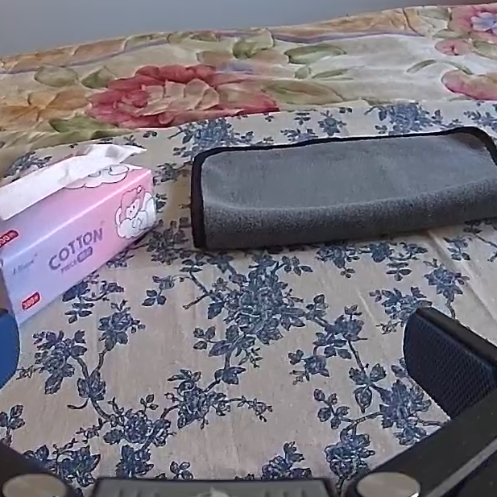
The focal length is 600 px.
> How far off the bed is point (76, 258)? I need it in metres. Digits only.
0.025
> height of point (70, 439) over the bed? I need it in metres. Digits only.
0.000
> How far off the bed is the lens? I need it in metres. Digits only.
0.239
